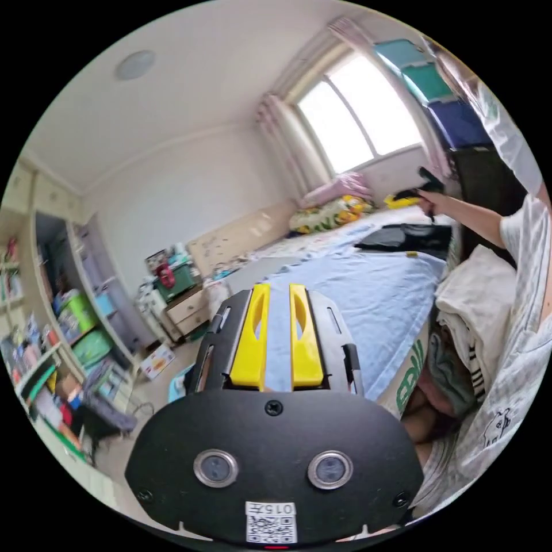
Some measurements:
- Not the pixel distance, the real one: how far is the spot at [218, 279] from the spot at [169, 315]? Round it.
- Just about 0.95m.
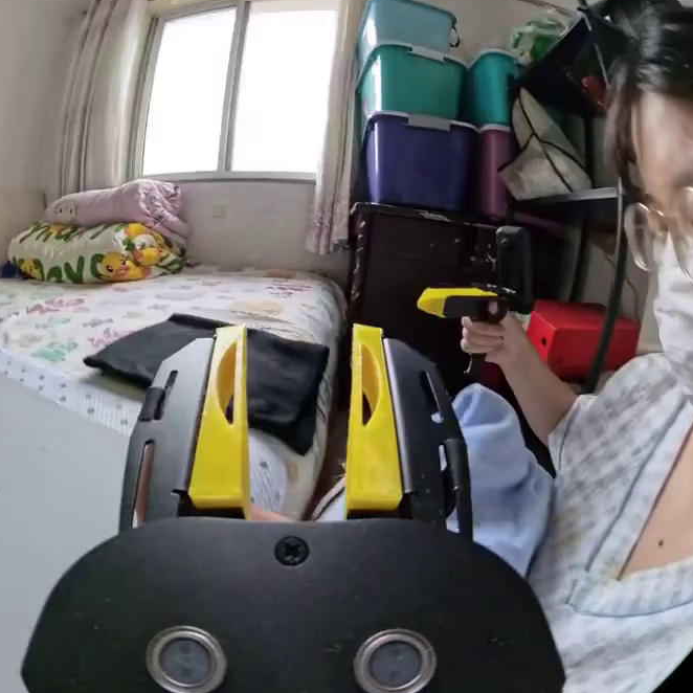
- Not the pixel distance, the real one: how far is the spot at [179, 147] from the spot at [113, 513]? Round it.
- Just about 2.94m.
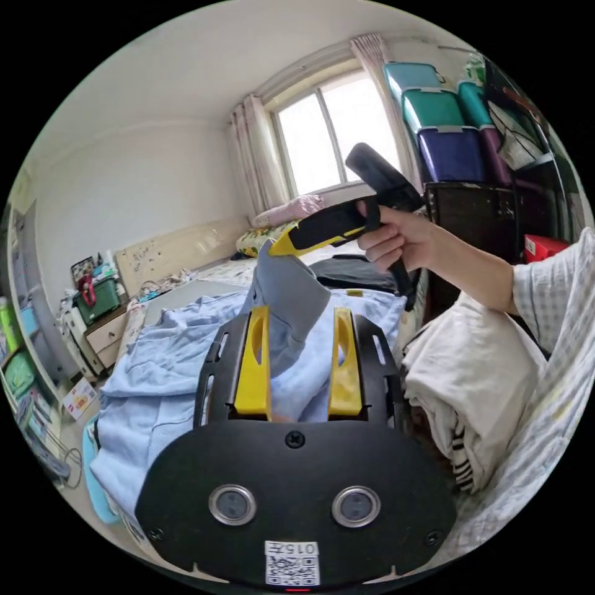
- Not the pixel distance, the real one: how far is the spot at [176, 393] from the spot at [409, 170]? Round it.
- Just about 2.34m.
